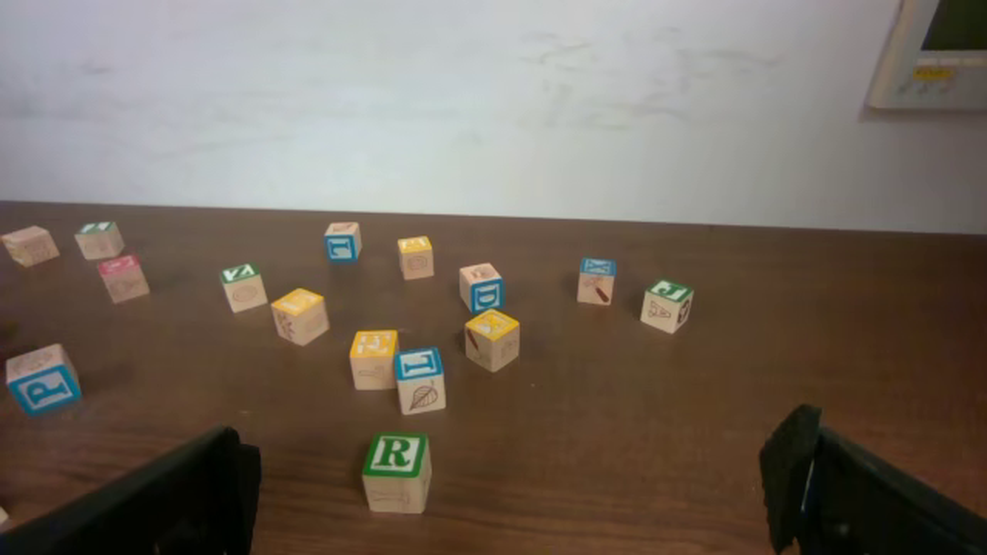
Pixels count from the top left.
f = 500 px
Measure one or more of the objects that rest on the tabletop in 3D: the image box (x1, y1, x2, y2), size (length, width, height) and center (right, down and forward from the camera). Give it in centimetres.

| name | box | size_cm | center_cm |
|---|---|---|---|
| wooden alphabet block | [362, 433, 432, 513] | [3.3, 2.7, 3.1] | [-5.0, 11.0, 27.5] |
| wooden alphabet block | [395, 347, 446, 415] | [3.1, 2.7, 3.3] | [-5.0, 7.2, 34.0] |

